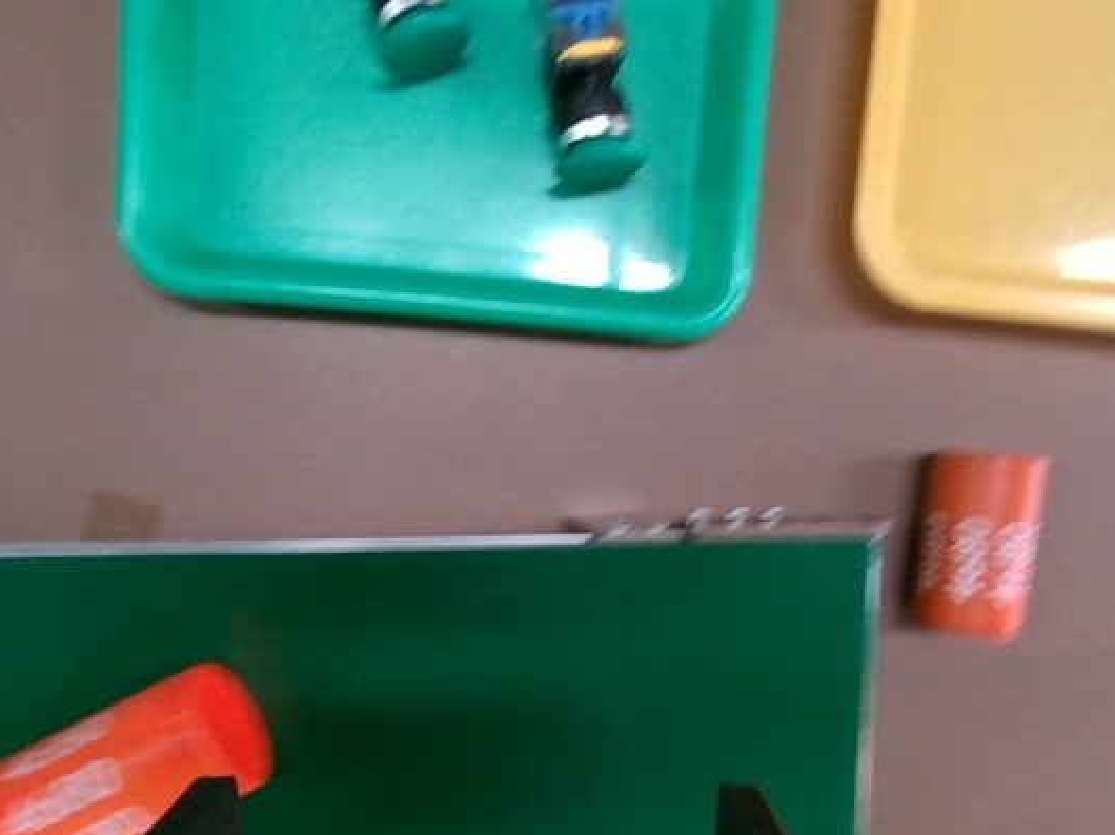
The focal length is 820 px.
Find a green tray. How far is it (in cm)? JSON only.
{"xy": [297, 179], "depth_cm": 33.7}
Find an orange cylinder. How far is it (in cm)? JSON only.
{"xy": [985, 495], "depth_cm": 36.0}
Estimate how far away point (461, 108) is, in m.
0.342
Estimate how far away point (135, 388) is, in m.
0.340
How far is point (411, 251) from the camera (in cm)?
34.5
